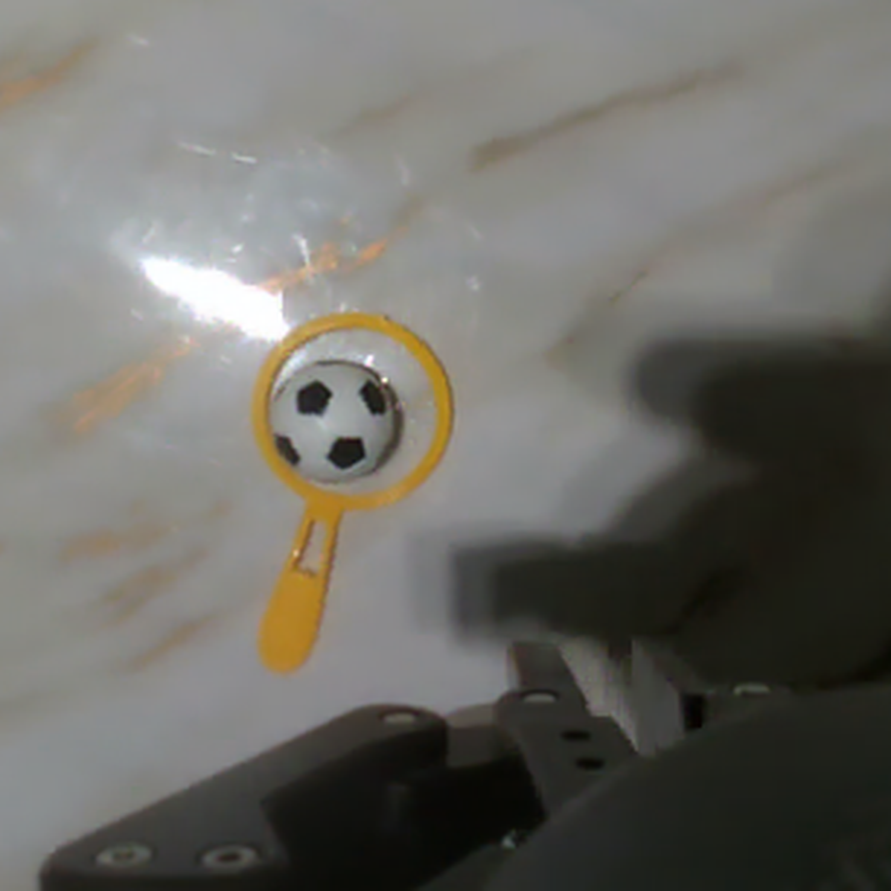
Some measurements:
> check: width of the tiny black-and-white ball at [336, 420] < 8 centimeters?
Yep.
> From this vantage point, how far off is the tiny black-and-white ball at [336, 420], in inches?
~14.3 inches.
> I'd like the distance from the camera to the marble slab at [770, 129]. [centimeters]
~39.3 centimeters.
